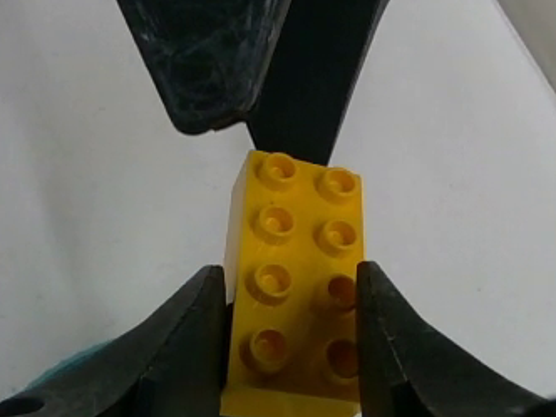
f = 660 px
Along the camera's viewing axis, point (216,158) is 39.9 cm out.
Comparing point (384,201) with point (471,27), the object at greater depth is point (471,27).
From the lens, point (483,96) is about 51.0 cm away.
